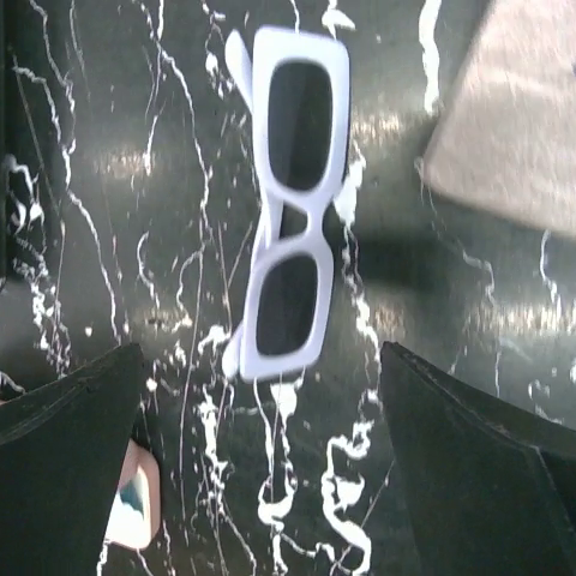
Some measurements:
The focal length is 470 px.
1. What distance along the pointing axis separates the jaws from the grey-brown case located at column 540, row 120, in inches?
2.2 in more.
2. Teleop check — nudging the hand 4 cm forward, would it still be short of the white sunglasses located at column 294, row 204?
yes
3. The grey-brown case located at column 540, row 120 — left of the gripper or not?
no
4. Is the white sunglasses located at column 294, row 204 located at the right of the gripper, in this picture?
yes
